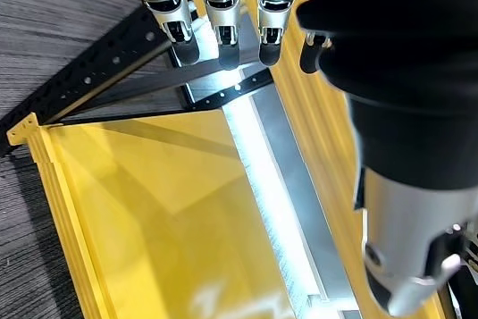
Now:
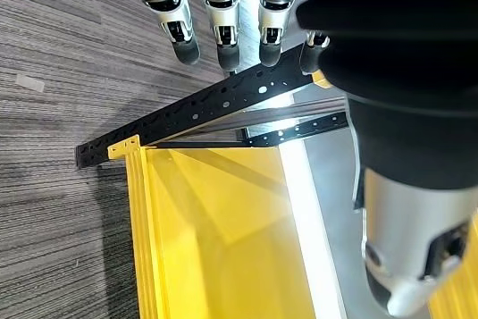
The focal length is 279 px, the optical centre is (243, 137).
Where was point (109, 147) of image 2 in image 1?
[8, 132]
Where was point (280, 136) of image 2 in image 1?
[223, 97]
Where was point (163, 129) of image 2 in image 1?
[59, 101]
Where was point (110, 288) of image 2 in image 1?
[54, 280]
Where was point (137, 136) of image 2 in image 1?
[32, 114]
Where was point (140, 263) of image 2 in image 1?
[67, 250]
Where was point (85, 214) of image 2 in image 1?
[7, 210]
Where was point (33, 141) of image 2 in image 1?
out of view
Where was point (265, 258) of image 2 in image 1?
[217, 219]
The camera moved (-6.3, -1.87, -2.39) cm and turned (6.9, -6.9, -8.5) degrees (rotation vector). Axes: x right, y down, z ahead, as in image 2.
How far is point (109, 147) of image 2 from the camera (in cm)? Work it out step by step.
In image 1: (8, 132)
Lens distortion: small
With the camera's turn undone = (8, 132) rotated by (-6.9, 6.9, 8.5) degrees = (61, 135)
Shift in x = 61 − 109 = -48 px
Pixels from centre = 61 − 243 = -182 px
Depth = (focal length × move right − pixels from centre × move ahead) ÷ shift = (279 × (-6.3) − (-182) × (-2.39)) ÷ (-48) = (-1757.7 − 434.98) ÷ (-48) = -2192.68 ÷ (-48) = 45.7 cm
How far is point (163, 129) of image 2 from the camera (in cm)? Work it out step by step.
In image 1: (59, 101)
Lens distortion: small
With the camera's turn undone = (59, 101) rotated by (-6.9, 6.9, 8.5) degrees = (110, 114)
Shift in x = 110 − 163 = -53 px
Pixels from centre = 110 − 243 = -133 px
Depth = (focal length × move right − pixels from centre × move ahead) ÷ shift = (279 × (-6.3) − (-133) × (-2.39)) ÷ (-53) = (-1757.7 − 317.87) ÷ (-53) = -2075.57 ÷ (-53) = 39.2 cm
